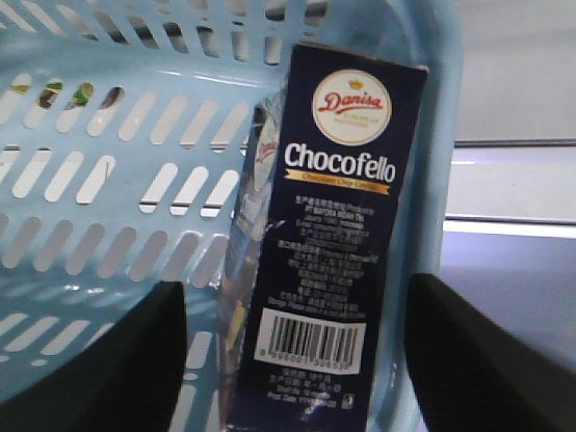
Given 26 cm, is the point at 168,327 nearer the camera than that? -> Yes
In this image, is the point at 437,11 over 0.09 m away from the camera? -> Yes
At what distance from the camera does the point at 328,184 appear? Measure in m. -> That's 0.138 m.
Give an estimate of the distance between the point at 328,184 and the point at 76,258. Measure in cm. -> Around 21.4 cm.
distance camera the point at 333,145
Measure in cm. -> Estimated at 13.7 cm.
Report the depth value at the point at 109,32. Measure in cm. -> Around 28.0 cm.
